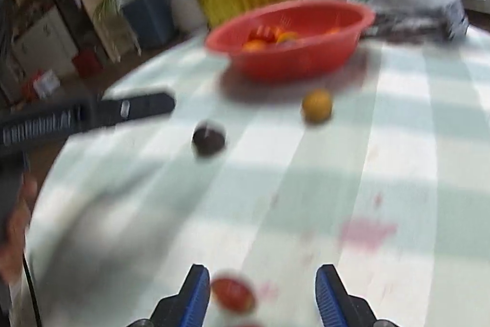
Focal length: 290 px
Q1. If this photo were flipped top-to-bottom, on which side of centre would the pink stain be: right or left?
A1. right

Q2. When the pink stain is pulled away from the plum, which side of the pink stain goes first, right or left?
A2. right

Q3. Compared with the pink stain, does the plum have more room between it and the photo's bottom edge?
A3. yes

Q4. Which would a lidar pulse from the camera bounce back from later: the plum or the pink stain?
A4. the plum

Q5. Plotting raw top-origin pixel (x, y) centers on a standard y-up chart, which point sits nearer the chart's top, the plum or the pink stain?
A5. the pink stain

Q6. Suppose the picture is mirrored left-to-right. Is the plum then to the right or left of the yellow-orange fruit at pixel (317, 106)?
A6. right

